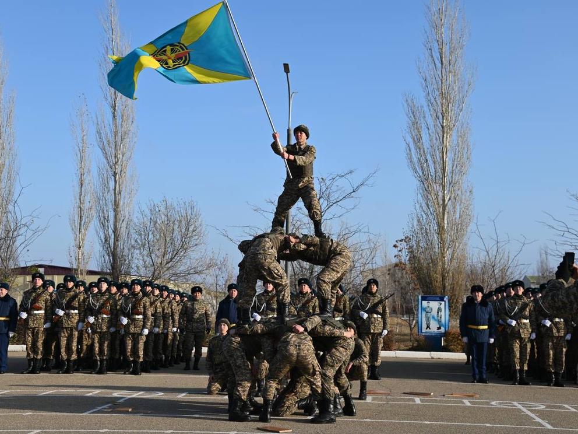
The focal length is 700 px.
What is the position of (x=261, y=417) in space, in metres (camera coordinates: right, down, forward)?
(-0.37, 2.65, 9.28)

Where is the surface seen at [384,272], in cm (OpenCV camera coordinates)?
(719, 416, 5307)

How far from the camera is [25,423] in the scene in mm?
8699

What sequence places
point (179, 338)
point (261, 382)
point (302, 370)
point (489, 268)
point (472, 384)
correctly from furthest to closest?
point (489, 268), point (179, 338), point (472, 384), point (261, 382), point (302, 370)

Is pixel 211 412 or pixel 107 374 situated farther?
pixel 107 374

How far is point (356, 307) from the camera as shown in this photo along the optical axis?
15.7 meters

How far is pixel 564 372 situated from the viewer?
53.0 ft

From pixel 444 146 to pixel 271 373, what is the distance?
66.2 feet

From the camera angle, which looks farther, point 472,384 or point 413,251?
point 413,251

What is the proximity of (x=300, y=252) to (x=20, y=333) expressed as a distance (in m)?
16.3

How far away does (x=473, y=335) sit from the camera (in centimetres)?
1495

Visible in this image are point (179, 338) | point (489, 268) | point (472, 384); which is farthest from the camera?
point (489, 268)

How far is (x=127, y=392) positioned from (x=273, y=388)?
12.8ft

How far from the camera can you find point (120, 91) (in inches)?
435

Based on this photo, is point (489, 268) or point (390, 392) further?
point (489, 268)

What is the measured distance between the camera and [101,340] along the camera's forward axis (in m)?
15.9

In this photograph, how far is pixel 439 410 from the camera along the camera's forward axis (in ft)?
34.4

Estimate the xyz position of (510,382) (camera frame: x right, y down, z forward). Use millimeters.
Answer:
(4774, 3571, 15182)

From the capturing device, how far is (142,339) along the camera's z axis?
15.6 m

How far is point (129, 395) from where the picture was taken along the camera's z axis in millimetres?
11708

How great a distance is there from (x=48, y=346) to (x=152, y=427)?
28.6 ft

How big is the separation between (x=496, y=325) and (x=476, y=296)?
6.64ft

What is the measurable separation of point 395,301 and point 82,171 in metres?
23.4
